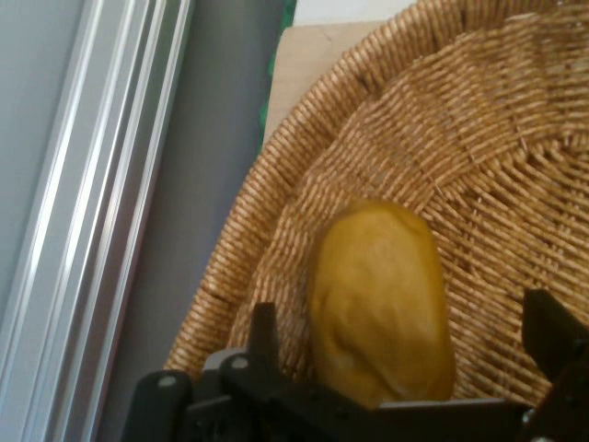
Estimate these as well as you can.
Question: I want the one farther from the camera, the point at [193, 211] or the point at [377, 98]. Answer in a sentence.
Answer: The more distant is the point at [193, 211].

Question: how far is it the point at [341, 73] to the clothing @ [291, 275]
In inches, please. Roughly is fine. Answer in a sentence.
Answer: This photo doesn't show any clothing.

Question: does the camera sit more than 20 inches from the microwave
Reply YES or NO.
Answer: This image doesn't seem to have a microwave in it.

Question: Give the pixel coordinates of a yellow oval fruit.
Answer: [383, 304]

